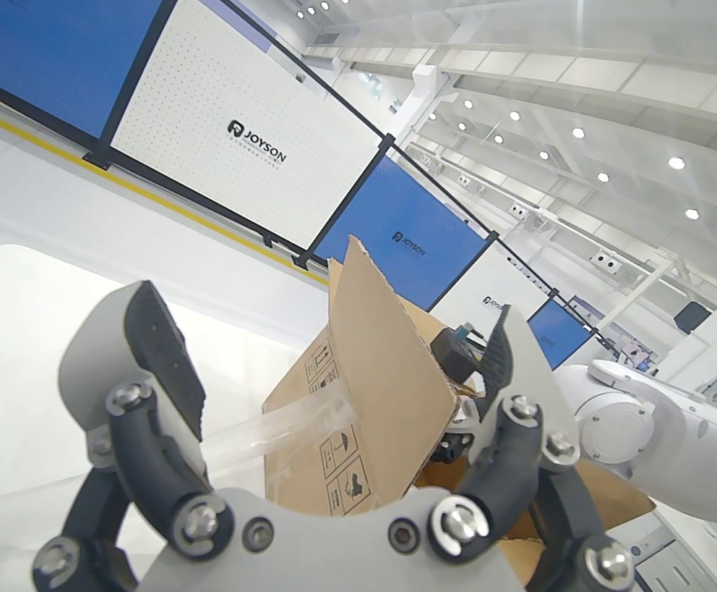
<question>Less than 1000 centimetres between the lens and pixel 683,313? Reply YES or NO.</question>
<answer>YES</answer>
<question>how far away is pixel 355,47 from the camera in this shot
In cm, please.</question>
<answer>891.7 centimetres</answer>
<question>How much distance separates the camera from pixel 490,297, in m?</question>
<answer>3.709 metres</answer>
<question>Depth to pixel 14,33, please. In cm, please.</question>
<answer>142.4 centimetres</answer>
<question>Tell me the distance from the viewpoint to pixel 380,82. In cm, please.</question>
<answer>890.9 centimetres</answer>
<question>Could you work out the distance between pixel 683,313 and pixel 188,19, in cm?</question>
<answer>794.8 centimetres</answer>
